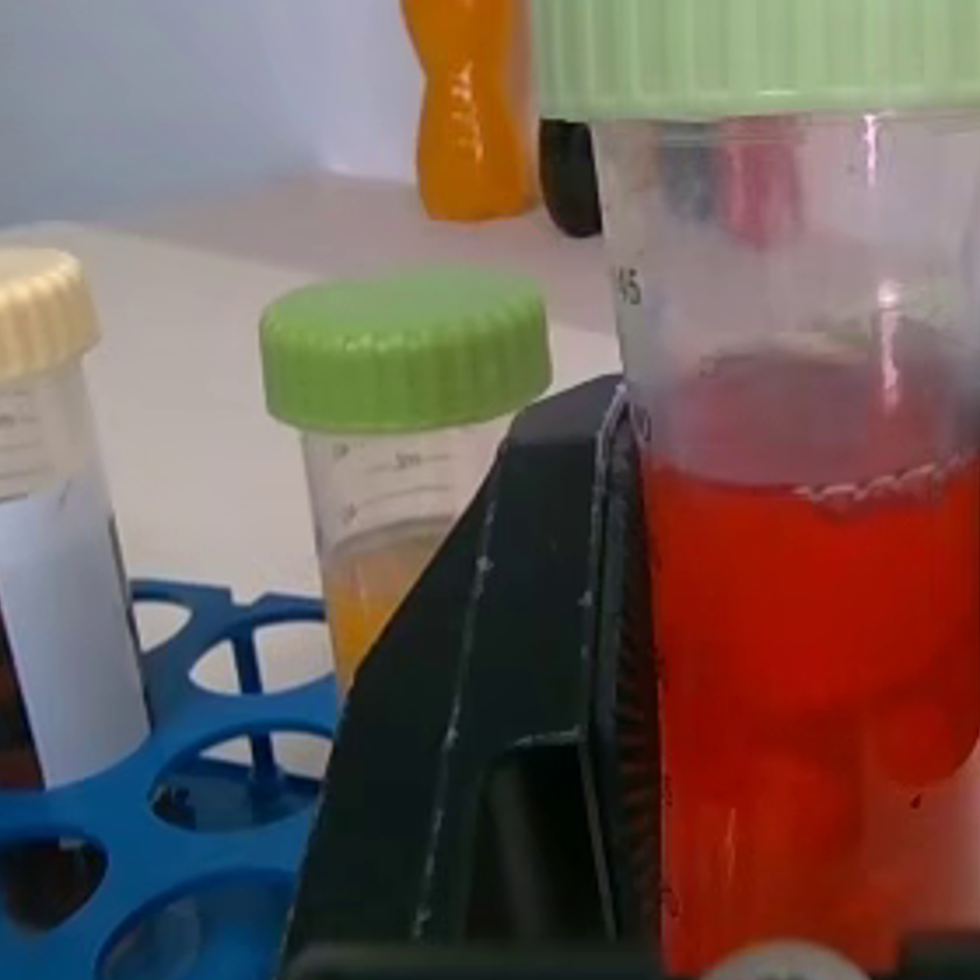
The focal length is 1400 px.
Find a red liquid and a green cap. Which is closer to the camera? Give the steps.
Red liquid: pixel (813, 607), depth: about 8.3 cm
Green cap: pixel (407, 351), depth: about 16.1 cm
Depths: 8.3 < 16.1
Closer to the camera: red liquid
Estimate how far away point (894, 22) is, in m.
0.071
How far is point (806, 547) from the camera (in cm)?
8.2
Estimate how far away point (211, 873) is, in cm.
18.3
